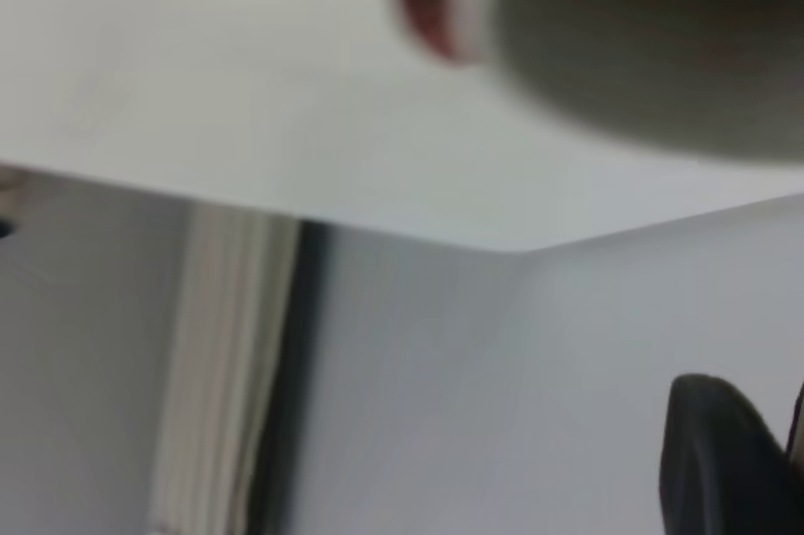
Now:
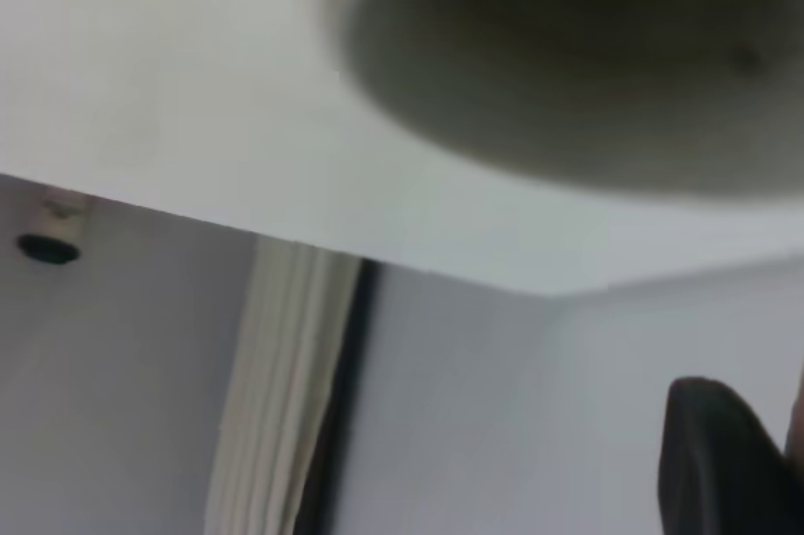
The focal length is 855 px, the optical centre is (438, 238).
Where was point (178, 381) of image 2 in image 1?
[119, 357]
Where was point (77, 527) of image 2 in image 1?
[18, 509]
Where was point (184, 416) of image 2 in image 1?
[126, 393]
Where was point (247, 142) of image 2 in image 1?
[212, 112]
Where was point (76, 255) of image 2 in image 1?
[8, 231]
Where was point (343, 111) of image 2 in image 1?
[318, 80]
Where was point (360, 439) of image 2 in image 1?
[312, 410]
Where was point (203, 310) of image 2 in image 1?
[143, 284]
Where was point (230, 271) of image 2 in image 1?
[170, 243]
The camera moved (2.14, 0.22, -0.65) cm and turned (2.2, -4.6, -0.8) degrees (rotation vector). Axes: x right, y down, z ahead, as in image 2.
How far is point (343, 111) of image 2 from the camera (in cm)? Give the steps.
In image 1: (318, 80)
Lens distortion: small
Without the rotation = (318, 80) rotated by (-2.2, 4.6, 0.8) degrees = (390, 114)
Parallax in x = 390 − 343 = 47 px
Pixels from centre = 390 − 438 = -48 px
Depth = (focal length × move right − pixels from centre × move ahead) ÷ parallax = (855 × 2.14 − (-48) × (-0.65)) ÷ 47 = (1829.7 − 31.2) ÷ 47 = 1798.5 ÷ 47 = 38.3 cm
